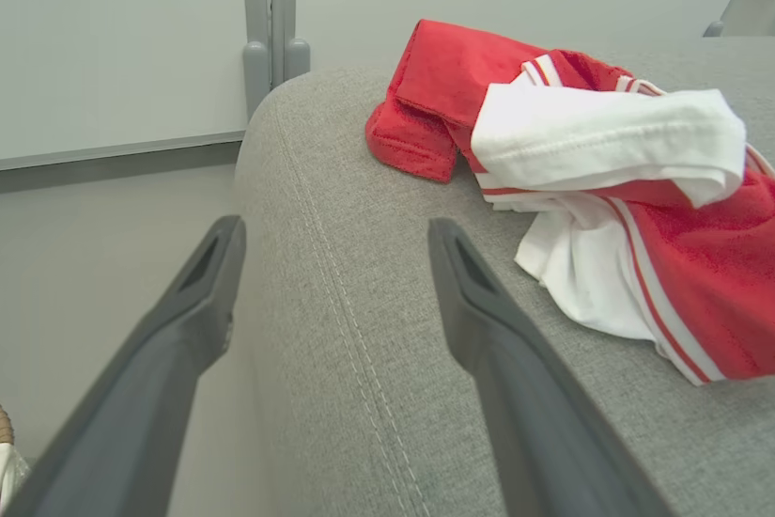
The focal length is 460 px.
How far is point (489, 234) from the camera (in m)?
0.240
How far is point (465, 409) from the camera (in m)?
0.184
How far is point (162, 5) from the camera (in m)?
0.640
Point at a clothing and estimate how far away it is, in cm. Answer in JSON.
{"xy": [678, 248], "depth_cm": 17.7}
